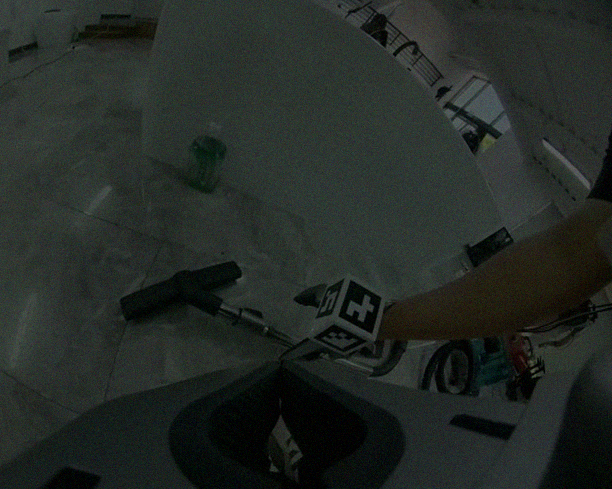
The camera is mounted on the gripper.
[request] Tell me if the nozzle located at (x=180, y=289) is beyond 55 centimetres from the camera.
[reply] no
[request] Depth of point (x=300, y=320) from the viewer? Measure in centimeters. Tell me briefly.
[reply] Depth: 49.5 centimetres.
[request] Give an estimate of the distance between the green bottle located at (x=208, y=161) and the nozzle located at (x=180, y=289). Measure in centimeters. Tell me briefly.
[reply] Best guess: 35.8 centimetres.
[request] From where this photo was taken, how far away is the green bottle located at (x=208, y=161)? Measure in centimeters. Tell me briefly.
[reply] Depth: 47.1 centimetres.
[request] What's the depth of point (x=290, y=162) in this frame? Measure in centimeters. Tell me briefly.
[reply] Around 57.3 centimetres.
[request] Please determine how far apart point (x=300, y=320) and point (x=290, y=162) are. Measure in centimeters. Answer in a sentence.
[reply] They're about 46.7 centimetres apart.
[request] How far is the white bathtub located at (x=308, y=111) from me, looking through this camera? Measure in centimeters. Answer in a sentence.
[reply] The camera is 46.2 centimetres from the white bathtub located at (x=308, y=111).
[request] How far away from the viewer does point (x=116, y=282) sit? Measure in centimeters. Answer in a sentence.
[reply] I'd estimate 28.3 centimetres.
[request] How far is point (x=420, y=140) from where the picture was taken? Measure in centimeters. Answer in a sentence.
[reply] That's 50.9 centimetres.
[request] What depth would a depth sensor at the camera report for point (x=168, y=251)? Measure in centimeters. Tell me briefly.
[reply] Looks like 38.8 centimetres.
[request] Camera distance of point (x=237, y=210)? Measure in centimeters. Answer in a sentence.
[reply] That's 58.2 centimetres.
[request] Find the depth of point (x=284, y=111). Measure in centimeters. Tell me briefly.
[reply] Close to 46.0 centimetres.
